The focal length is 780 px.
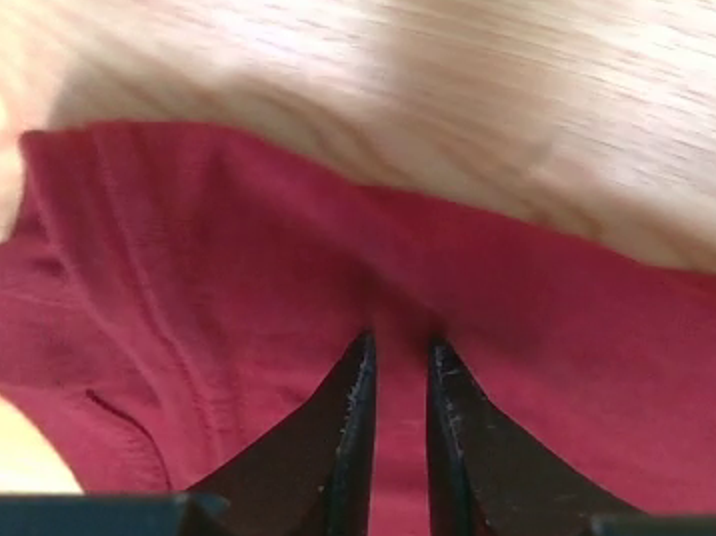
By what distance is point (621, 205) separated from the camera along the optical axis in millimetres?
127

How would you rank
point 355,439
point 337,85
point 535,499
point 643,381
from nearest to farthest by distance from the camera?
point 535,499 → point 355,439 → point 337,85 → point 643,381

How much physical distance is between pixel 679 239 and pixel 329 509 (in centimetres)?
8.2

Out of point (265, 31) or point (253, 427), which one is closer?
point (265, 31)

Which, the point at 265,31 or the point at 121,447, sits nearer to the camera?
the point at 265,31

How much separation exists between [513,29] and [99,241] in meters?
0.081

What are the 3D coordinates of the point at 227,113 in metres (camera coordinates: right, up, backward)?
(-0.021, 0.025, -0.128)

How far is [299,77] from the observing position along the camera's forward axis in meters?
0.122

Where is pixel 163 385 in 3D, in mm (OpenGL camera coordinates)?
(-40, -24, -164)

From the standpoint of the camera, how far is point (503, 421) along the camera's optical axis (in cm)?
10.3

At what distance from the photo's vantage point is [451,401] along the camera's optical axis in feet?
0.366

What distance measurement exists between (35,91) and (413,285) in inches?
2.80

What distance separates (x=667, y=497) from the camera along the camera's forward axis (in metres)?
0.165

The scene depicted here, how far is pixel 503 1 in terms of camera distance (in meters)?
0.110

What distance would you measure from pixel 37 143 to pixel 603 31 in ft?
0.305

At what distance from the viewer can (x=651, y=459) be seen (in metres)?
0.159

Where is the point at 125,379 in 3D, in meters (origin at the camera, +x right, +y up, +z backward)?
(-0.049, -0.023, -0.168)

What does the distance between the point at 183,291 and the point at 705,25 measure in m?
0.099

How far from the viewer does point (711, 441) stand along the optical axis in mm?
153

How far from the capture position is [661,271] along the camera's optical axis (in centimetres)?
13.2

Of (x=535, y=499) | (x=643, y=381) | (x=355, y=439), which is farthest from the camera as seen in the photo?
(x=643, y=381)

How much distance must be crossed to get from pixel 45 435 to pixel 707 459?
0.481ft

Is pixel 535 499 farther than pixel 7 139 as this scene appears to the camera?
No
